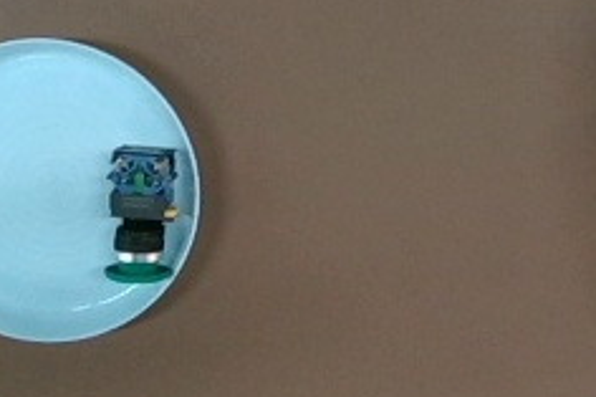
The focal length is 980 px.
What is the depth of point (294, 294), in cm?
60.8
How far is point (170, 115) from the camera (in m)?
0.577
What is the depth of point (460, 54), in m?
0.594
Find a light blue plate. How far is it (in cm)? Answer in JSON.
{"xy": [1, 165], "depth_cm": 59.6}
